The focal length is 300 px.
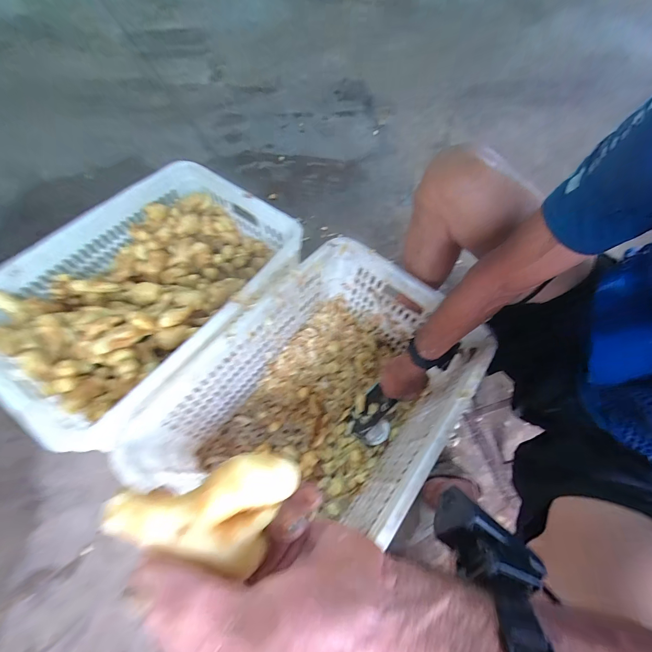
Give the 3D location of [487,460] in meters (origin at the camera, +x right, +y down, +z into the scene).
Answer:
(0.373, 0.310, 0.684)

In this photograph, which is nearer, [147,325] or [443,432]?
[443,432]

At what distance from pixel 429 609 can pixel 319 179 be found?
3.952 feet

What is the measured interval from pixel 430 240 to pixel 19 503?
96.6 cm

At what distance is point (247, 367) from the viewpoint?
59.9 cm

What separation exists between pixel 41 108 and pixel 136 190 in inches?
31.61

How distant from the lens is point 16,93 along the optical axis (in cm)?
96.7

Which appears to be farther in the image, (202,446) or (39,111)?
(39,111)

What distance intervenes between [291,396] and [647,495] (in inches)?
22.26

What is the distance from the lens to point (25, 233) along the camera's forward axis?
0.928 meters

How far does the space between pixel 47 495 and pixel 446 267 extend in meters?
0.923

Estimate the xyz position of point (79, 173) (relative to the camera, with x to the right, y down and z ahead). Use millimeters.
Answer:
(-898, -555, 1078)

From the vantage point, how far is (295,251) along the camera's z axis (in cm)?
60.2

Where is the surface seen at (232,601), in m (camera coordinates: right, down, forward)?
(-0.040, 0.119, 0.128)

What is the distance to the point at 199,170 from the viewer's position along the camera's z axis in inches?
26.03

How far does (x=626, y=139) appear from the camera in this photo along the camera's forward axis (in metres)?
0.216

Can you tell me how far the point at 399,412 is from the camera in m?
0.697

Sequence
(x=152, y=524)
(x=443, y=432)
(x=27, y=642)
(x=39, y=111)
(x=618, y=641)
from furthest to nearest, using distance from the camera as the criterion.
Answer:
1. (x=39, y=111)
2. (x=27, y=642)
3. (x=443, y=432)
4. (x=618, y=641)
5. (x=152, y=524)

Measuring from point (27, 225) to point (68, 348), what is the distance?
2.482 feet

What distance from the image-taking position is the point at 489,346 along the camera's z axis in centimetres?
48.9

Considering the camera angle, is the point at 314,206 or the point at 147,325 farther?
the point at 314,206

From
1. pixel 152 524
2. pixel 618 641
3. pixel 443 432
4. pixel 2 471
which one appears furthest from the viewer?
pixel 2 471

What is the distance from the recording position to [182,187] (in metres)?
0.682
